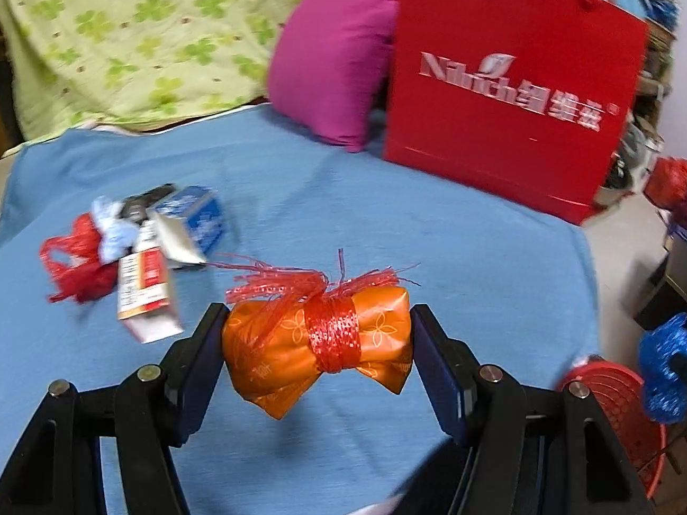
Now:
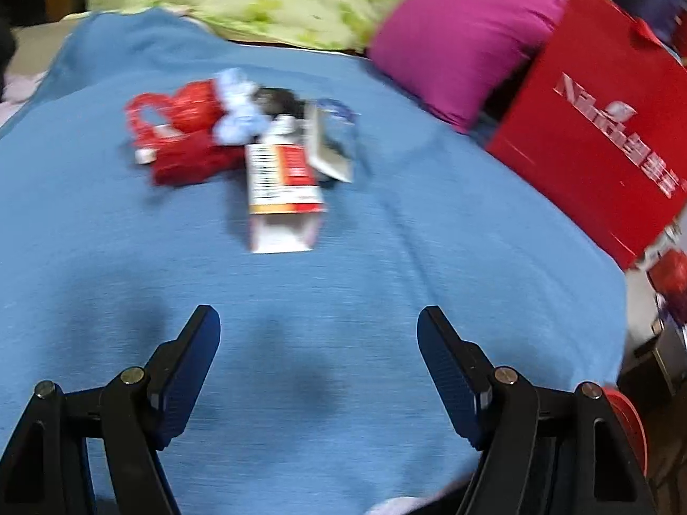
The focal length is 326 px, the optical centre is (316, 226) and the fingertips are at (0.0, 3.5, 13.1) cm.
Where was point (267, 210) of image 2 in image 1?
[129, 314]
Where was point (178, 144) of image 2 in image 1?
[79, 271]
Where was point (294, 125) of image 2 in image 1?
[157, 226]
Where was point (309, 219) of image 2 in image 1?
[167, 309]
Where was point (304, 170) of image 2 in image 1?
[156, 270]
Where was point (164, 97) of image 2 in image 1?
[60, 237]
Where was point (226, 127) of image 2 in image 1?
[104, 249]
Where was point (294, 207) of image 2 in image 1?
[145, 307]
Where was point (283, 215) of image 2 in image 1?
[144, 313]
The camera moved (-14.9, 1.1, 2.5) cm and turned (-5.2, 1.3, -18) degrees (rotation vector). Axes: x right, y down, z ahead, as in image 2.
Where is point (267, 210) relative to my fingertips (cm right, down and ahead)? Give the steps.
In image 1: (129, 314)
Lens distortion: too large to triangulate
Depth ≈ 21.8 cm
Right of the camera = (x - centre x) · depth / focal length = (267 - 316) · 21.8 / 326 = -3.3 cm
Down from the camera = (y - centre y) · depth / focal length = (210 - 226) · 21.8 / 326 = -1.1 cm
From the fingertips = (right, down, depth) - fingertips = (-3.3, -1.1, 21.8) - (0.0, 3.5, 13.1) = (-3.3, -4.6, 8.7) cm
Would the fingertips close on that exact spot? no
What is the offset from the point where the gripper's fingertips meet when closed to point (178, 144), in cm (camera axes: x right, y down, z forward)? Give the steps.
In image 1: (79, 271)
Lens distortion: too large to triangulate
Depth ≈ 25.8 cm
Right of the camera ≈ -12.0 cm
Down from the camera ≈ -7.1 cm
From the fingertips = (right, down, depth) - fingertips = (-12.0, -7.1, 25.8) - (0.0, 3.5, 13.1) = (-12.0, -10.6, 12.7) cm
Would the fingertips close on that exact spot? no
